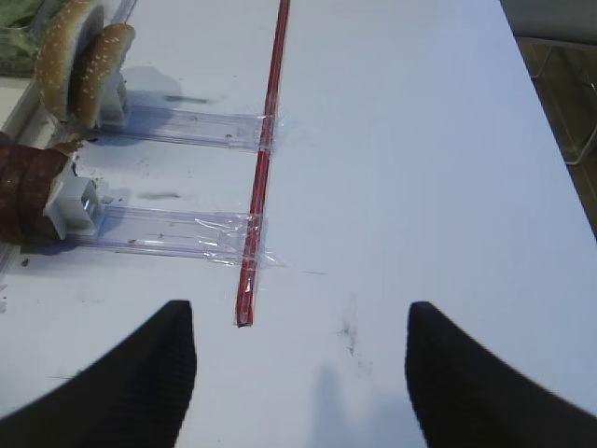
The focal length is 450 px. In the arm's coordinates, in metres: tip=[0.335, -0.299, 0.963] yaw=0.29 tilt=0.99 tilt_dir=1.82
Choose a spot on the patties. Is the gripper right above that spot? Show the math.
Patties: pixel (24, 192)
Going straight down, the gripper lands at: (280, 441)
Gap right in the picture ≈ -0.157 m
Gap up in the picture ≈ 0.124 m
Picture right, in the arm's axes = (cos(yaw), sin(yaw)) = (cos(0.29), sin(0.29)) = (0.958, 0.286)
Picture up, in the arm's axes = (-sin(yaw), cos(yaw)) = (-0.286, 0.958)
Move = gap right * picture right + gap up * picture up = -0.157 * (0.958, 0.286) + 0.124 * (-0.286, 0.958) = (-0.186, 0.074) m
Target = tip + move = (0.335, -0.299) + (-0.186, 0.074) = (0.149, -0.225) m
Length of the move = sqrt((-0.186)^2 + 0.074^2) = 0.200 m
Lined up (within 0.02 m)? 0.200 >= 0.02, so no
